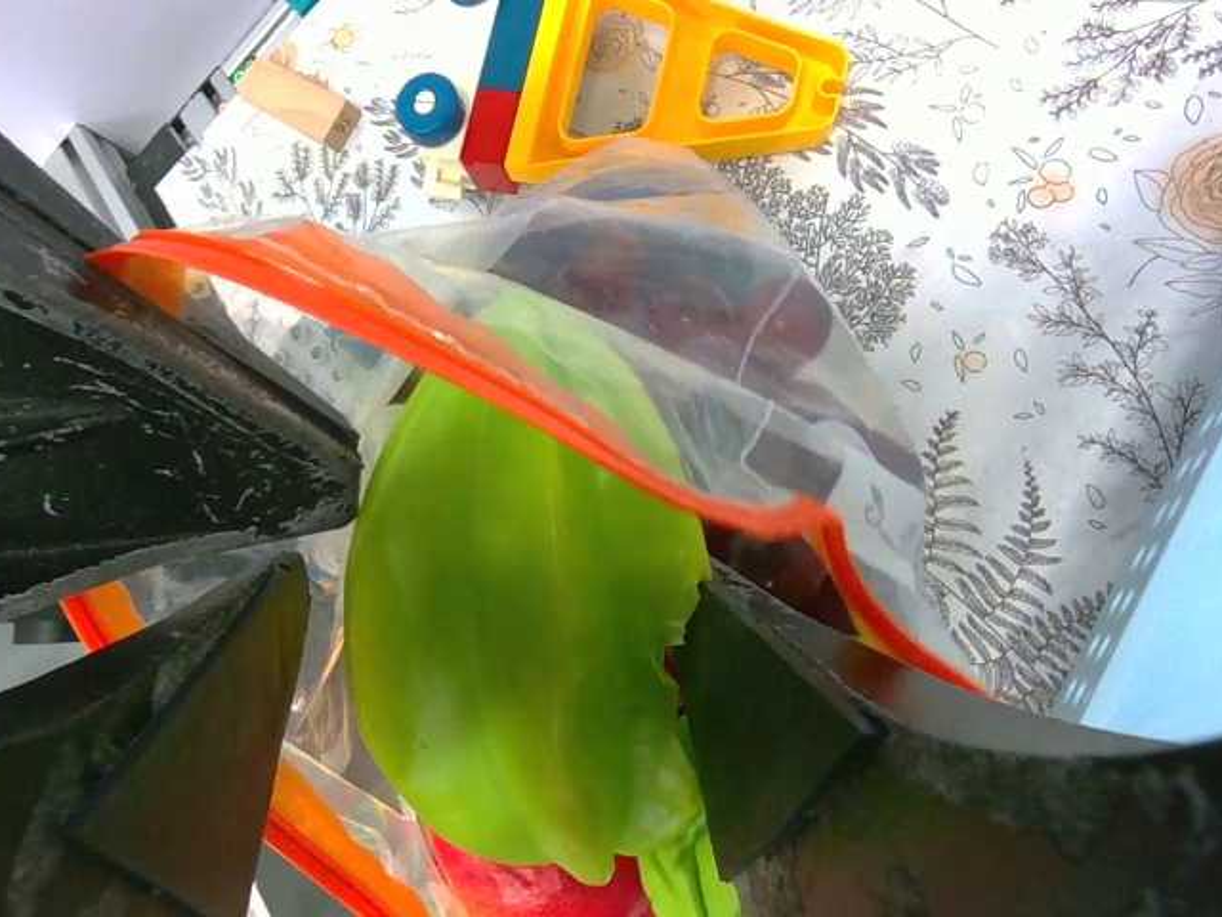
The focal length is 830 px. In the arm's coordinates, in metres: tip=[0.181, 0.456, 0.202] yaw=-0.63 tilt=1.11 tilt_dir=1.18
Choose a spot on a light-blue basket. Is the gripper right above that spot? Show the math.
Light-blue basket: at (1180, 677)
Spot straight below the gripper: (484, 569)
Gap right in the picture ≈ 0.126 m
Gap up in the picture ≈ -0.023 m
Picture right, in the arm's axes = (cos(yaw), sin(yaw)) = (cos(-0.63), sin(-0.63)) = (0.808, -0.589)
Picture up, in the arm's axes = (-sin(yaw), cos(yaw)) = (0.589, 0.808)
Move = gap right * picture right + gap up * picture up = 0.126 * (0.808, -0.589) + (-0.023) * (0.589, 0.808) = (0.088, -0.093) m
Target = tip + move = (0.181, 0.456) + (0.088, -0.093) = (0.269, 0.363) m
Distance to move = sqrt(0.088^2 + (-0.093)^2) = 0.128 m
Lined up (within 0.02 m)? 0.128 >= 0.02, so no
